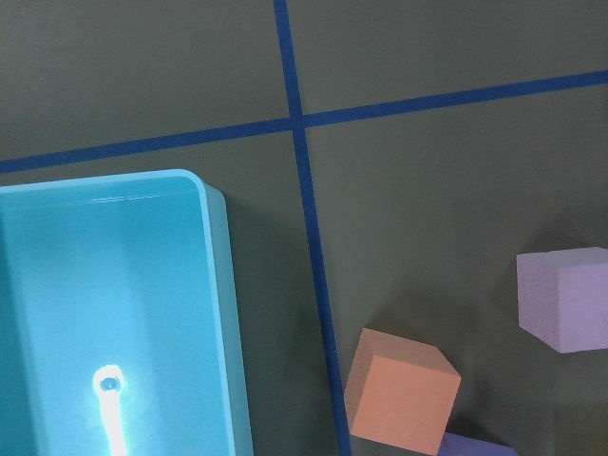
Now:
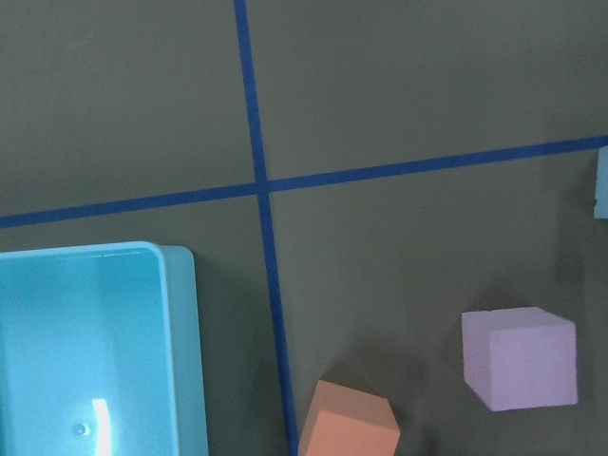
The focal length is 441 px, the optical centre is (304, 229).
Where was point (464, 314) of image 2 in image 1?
[519, 256]
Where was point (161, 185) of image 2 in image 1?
[188, 121]
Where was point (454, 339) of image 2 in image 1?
[508, 282]
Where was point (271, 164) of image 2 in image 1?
[307, 95]
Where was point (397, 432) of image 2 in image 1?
[458, 377]
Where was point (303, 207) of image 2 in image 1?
[343, 142]
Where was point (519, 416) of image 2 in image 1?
[575, 362]
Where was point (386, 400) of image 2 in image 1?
[435, 347]
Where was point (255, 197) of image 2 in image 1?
[289, 133]
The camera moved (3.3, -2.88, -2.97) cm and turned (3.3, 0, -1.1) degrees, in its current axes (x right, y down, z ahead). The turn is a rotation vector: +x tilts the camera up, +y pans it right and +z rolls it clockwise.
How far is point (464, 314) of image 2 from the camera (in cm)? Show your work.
Same point in image 1: (519, 256)
Lens distortion: small
With the camera's turn undone = (519, 256) rotated by (-3.3, 0, 1.1) degrees = (519, 286)
Disparity in x = 519 - 464 = 55 px
Pixels from centre = 519 - 304 = 215 px
Depth = (focal length * move right - pixels from centre * move ahead) / disparity = (441 * 3.3 - 215 * (-2.97)) / 55 = (1455.3 - (-638.55)) / 55 = 2093.85 / 55 = 38.1 cm
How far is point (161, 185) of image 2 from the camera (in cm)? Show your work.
Same point in image 1: (188, 121)
Lens distortion: small
With the camera's turn undone = (188, 121) rotated by (-3.3, 0, 1.1) degrees = (191, 145)
Disparity in y = 145 - 185 = -40 px
Pixels from centre = 145 - 229 = -84 px
Depth = (focal length * move down - pixels from centre * move ahead) / disparity = (441 * (-2.88) - (-84) * (-2.97)) / (-40) = (-1270.08 - 249.48) / (-40) = -1519.56 / (-40) = 38.0 cm
